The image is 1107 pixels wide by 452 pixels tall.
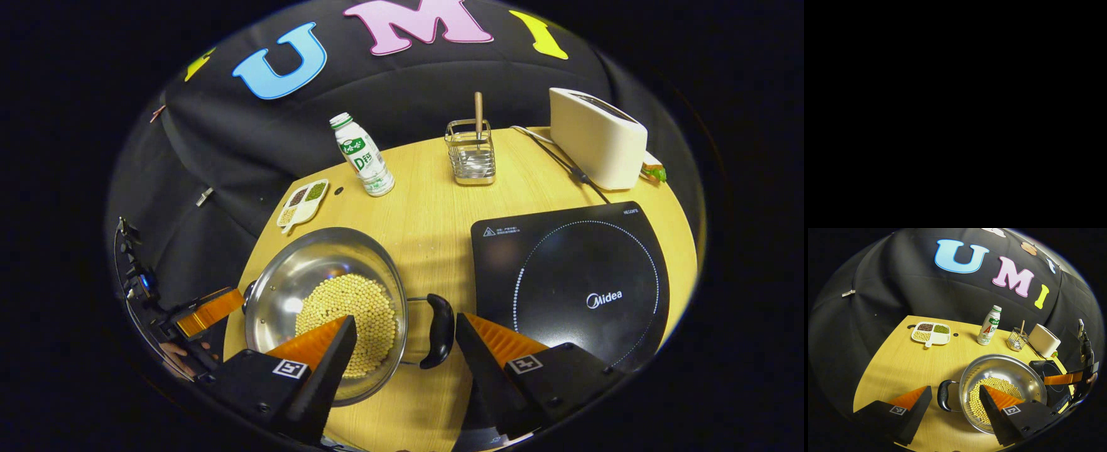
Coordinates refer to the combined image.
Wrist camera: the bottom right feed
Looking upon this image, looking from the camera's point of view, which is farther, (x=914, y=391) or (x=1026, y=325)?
(x=1026, y=325)

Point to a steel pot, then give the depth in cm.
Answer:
[1004, 368], 29.9 cm

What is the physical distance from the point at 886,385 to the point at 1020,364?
41.2 centimetres

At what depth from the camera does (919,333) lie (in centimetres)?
38.9

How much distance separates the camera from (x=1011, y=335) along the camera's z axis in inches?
19.97

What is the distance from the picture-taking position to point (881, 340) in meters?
0.61

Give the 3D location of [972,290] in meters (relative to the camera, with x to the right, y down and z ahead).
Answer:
(0.099, -0.360, 0.563)

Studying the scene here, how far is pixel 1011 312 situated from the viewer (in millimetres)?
699

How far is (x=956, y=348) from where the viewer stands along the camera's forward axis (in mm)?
395

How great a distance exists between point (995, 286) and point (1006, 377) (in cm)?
62.3

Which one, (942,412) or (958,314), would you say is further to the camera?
(958,314)

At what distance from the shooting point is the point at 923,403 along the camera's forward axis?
0.10 metres

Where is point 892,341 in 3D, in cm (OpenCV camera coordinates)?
(-25.6, 0.5, 33.0)

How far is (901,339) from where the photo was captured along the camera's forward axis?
1.168 feet

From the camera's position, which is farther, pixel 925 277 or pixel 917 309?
pixel 917 309

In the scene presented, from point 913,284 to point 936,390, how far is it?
1.967 ft

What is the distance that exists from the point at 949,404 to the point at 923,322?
42.0 cm

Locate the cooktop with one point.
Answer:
(1057,393)

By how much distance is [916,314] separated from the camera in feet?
1.89
